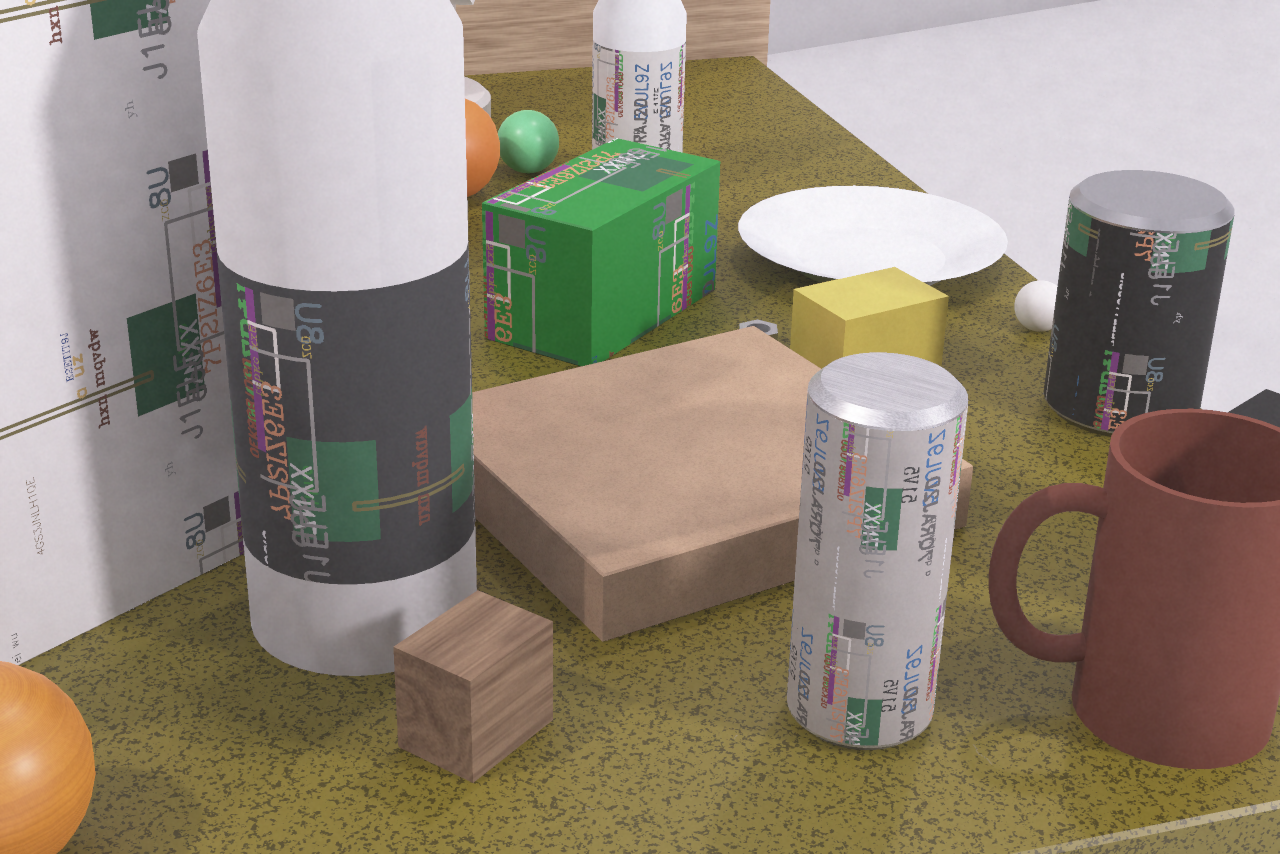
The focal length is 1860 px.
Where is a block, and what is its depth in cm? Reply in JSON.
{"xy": [869, 317], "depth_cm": 87.7}
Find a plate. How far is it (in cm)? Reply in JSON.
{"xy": [872, 233], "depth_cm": 109.4}
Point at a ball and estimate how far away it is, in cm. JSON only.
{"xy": [528, 141], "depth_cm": 116.2}
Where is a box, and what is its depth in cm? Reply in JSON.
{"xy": [599, 250], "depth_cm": 90.6}
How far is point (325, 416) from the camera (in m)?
0.641
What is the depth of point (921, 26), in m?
4.797
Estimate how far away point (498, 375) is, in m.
0.922
